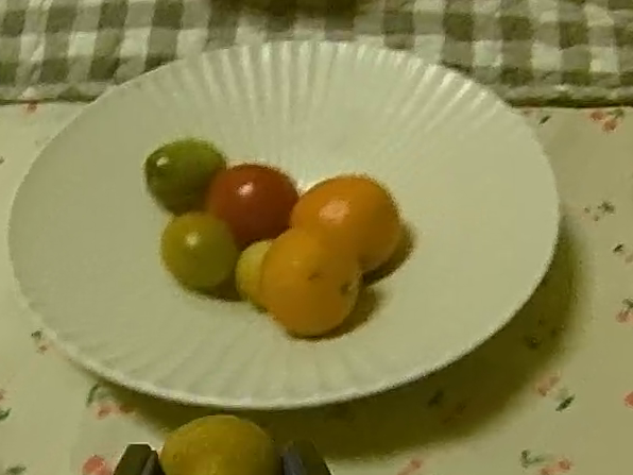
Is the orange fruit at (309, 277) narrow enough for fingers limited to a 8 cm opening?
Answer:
Yes.
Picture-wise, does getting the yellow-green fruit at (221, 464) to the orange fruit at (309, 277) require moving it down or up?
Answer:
Up.
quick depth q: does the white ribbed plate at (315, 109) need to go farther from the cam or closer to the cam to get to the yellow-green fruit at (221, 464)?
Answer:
Closer.
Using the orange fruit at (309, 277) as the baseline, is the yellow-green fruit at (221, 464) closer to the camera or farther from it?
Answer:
Closer.
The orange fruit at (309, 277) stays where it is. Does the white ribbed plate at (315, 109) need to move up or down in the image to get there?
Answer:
Down.
